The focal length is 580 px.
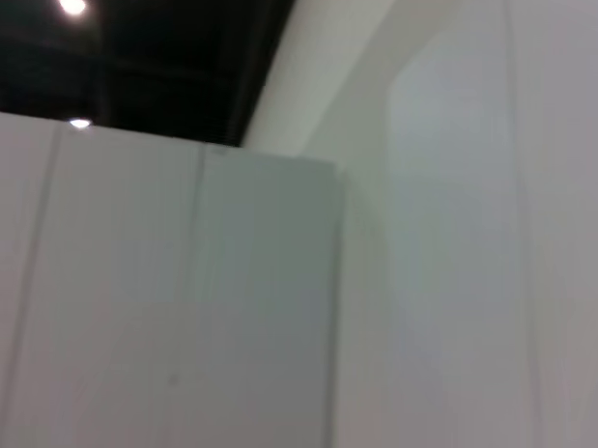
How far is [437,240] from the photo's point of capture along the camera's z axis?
31.72 inches

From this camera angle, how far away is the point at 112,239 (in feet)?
4.081

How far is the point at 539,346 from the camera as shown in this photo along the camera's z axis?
0.577 meters

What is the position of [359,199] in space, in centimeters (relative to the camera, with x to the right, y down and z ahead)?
(12.1, -4.9, 115.8)

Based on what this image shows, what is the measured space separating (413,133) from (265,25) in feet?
5.204

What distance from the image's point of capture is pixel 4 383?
1116 millimetres

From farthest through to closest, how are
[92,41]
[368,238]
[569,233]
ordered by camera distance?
[92,41], [368,238], [569,233]

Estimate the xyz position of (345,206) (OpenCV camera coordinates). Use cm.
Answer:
(10.0, -3.8, 125.3)

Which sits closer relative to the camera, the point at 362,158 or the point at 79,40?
the point at 362,158

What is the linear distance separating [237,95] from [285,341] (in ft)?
6.077

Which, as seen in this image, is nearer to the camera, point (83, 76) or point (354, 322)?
point (354, 322)

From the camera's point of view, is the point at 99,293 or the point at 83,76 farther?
the point at 83,76

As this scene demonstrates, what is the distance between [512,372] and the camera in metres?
0.615

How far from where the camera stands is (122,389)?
45.23 inches

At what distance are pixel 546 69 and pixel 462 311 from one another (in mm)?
297

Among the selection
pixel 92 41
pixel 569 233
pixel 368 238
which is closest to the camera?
pixel 569 233

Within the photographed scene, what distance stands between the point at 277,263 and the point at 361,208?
0.824 feet

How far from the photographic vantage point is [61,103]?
3842 millimetres

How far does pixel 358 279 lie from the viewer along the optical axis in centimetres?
110.9

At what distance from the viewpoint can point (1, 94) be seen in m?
3.859

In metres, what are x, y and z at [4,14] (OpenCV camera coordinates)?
(-1.670, -1.187, 3.365)

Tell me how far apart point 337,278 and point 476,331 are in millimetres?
583

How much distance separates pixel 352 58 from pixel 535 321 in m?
0.868
